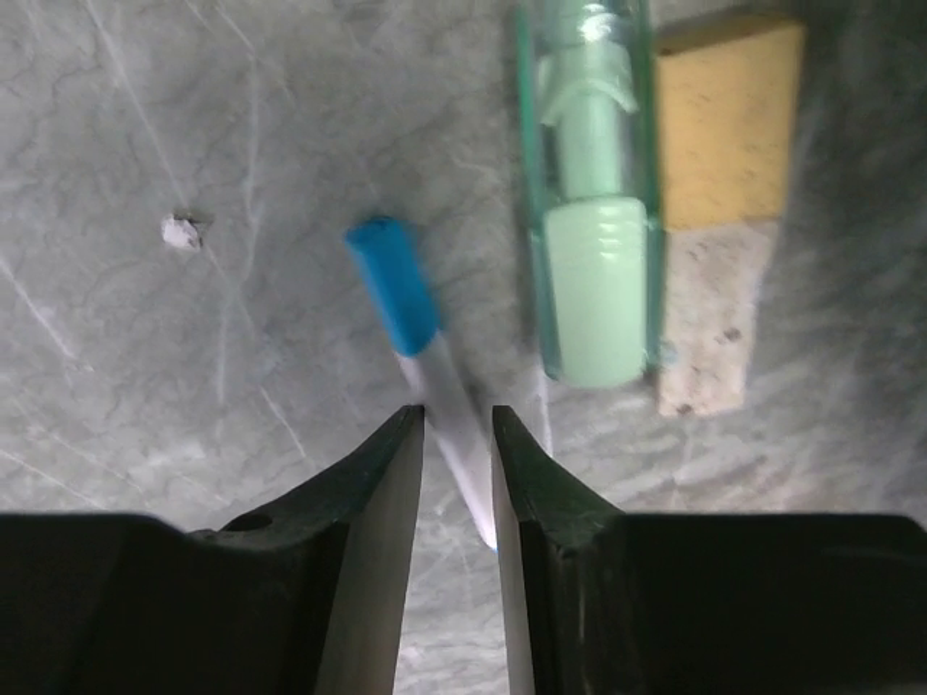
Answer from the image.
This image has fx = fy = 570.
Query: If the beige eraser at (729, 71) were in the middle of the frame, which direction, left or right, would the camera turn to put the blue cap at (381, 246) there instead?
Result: left
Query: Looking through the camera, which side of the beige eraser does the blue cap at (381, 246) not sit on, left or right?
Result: right
